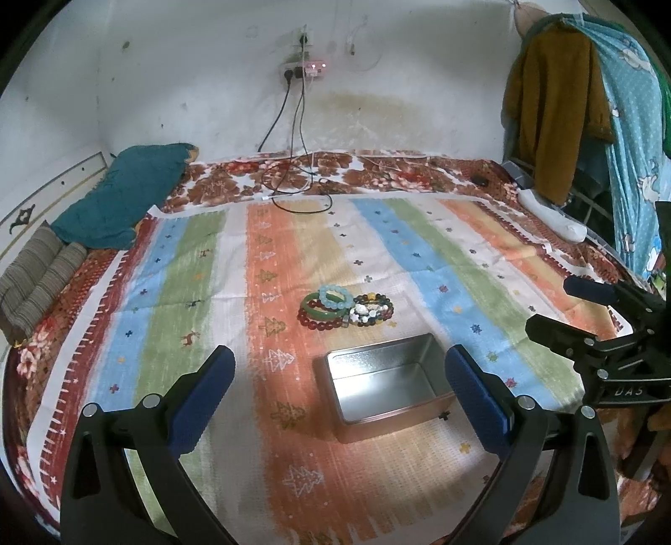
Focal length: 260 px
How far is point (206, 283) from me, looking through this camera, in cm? Its depth is about 44.8 cm.
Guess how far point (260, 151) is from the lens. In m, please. Point (260, 151) sits about 0.976 m away.
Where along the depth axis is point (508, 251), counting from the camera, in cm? That's 63.5 cm.
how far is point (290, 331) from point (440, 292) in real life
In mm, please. My estimate is 290 mm.
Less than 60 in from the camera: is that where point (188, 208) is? yes
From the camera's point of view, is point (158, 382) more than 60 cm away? no
